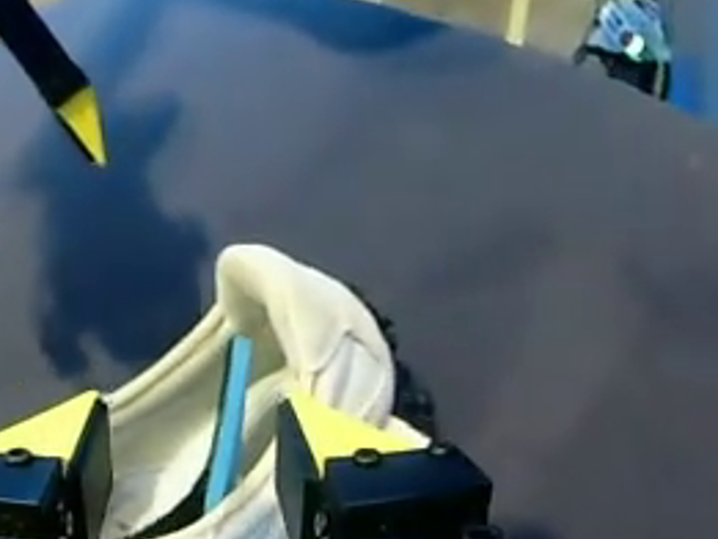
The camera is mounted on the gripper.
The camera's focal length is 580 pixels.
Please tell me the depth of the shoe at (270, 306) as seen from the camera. 0.175 metres.
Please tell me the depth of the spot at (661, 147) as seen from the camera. 0.307 metres.
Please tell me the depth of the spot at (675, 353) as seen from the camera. 0.244 metres.
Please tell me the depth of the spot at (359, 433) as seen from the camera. 0.104 metres.
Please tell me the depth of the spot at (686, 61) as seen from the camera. 0.628 metres.
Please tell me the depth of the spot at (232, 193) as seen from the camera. 0.387 metres.
